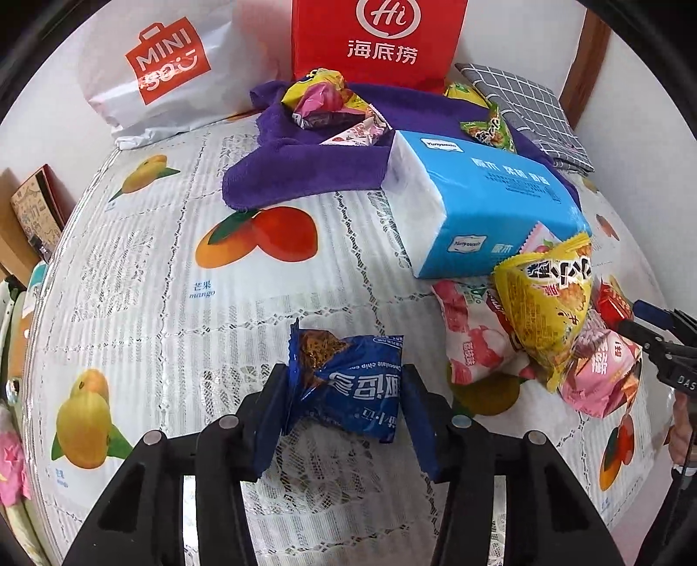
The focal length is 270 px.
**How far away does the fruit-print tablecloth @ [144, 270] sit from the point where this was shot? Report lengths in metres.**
0.145 m

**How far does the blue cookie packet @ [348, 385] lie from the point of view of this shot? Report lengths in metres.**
0.108 m

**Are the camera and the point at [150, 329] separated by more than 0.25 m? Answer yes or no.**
no

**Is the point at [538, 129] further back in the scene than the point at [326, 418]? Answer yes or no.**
yes

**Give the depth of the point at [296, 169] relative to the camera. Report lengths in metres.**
0.167 m

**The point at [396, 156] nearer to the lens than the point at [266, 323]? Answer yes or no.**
no

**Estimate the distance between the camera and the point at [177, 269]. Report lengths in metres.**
0.149 m

